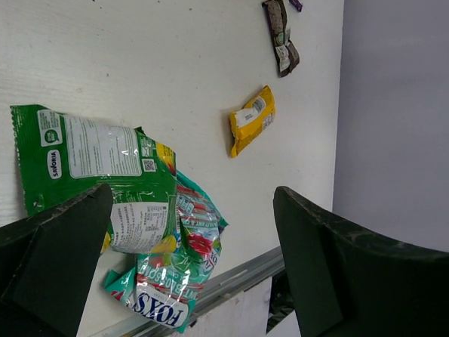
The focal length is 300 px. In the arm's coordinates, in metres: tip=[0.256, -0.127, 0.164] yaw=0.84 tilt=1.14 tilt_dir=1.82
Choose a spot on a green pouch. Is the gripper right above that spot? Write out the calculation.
Green pouch: at (94, 162)
Where the gripper would land: (82, 178)
Error right in the image ≈ 0.010 m
Error up in the image ≈ 0.012 m
Image right, in the arm's axes = (cos(yaw), sin(yaw)) = (cos(0.84), sin(0.84)) = (0.667, 0.745)
Image up, in the arm's axes = (-sin(yaw), cos(yaw)) = (-0.745, 0.667)
Move = error right × image right + error up × image up = 0.010 × (0.667, 0.745) + 0.012 × (-0.745, 0.667) = (-0.002, 0.015) m
Goal = tip + move = (0.256, -0.127) + (-0.002, 0.015) = (0.254, -0.112) m
Length of the move = √((-0.002)² + 0.015²) = 0.015 m
Lined up (within 0.02 m)? 0.015 < 0.02, so yes
